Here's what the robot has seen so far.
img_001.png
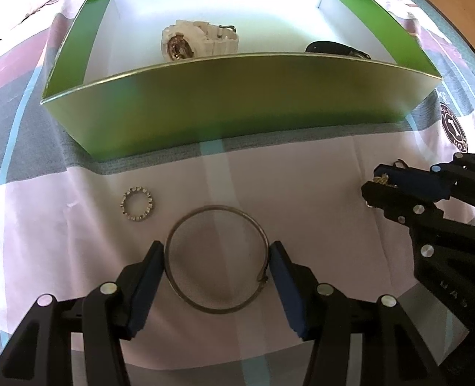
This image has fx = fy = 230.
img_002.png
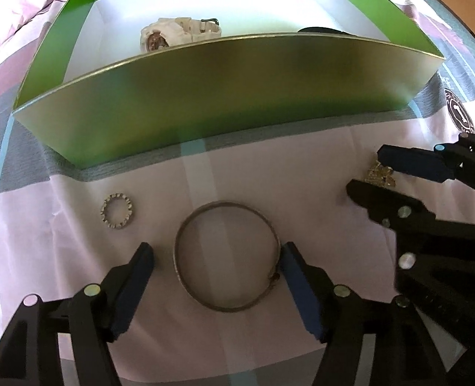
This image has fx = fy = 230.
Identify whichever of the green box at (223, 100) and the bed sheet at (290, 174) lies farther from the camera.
bed sheet

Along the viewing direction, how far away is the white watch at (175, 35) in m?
0.123

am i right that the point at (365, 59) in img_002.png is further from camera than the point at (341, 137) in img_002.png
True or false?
False.

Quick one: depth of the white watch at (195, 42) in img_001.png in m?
0.134

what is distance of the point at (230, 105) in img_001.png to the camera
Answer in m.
0.118

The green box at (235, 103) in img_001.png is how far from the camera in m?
0.117

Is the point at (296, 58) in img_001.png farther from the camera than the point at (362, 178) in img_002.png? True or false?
False.

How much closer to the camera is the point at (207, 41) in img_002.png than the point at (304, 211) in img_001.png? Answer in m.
0.071

